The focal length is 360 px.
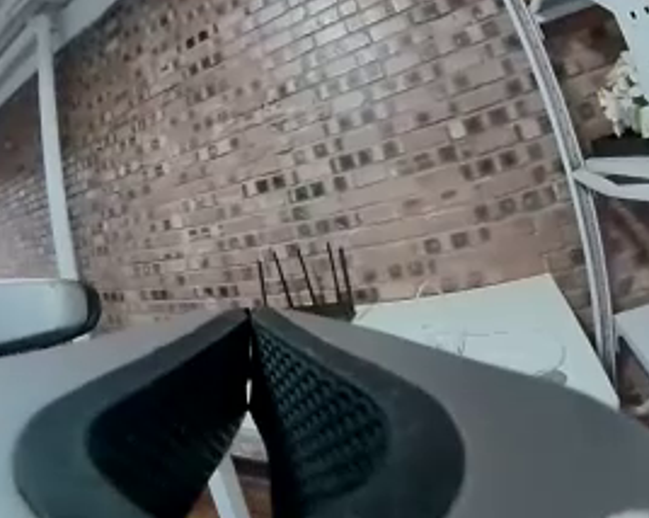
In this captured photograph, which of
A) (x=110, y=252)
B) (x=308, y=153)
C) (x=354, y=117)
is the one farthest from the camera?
(x=110, y=252)

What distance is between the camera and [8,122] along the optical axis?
1946 millimetres

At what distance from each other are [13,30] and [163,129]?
1.477m

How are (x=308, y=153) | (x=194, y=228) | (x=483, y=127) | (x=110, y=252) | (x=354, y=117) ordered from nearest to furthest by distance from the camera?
(x=483, y=127) < (x=354, y=117) < (x=308, y=153) < (x=194, y=228) < (x=110, y=252)

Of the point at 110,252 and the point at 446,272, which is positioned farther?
the point at 110,252

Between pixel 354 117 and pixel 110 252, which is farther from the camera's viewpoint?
pixel 110 252

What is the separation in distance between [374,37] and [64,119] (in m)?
1.790

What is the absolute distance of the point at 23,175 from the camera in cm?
194.5

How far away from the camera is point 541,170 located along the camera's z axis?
0.935 m

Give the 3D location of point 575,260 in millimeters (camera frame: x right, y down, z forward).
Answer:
(679, 41, 963)

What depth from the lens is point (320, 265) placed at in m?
1.242

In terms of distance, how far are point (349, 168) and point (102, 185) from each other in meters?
1.272

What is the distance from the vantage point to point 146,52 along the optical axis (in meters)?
1.317

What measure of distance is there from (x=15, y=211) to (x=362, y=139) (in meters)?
2.486

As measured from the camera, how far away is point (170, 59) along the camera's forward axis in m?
1.275

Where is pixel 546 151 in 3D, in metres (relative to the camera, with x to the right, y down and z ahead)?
(0.607, -0.249, 0.917)

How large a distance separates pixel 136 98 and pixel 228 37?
57.1 cm

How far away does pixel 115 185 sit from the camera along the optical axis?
155.7 centimetres

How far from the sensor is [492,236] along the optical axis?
1029 millimetres

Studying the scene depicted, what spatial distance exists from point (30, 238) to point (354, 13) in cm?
242.5

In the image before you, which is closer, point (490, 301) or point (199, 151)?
point (490, 301)

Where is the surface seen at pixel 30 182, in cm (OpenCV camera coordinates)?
(-191.7, -37.3, 191.5)

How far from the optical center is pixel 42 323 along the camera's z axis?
0.134 meters
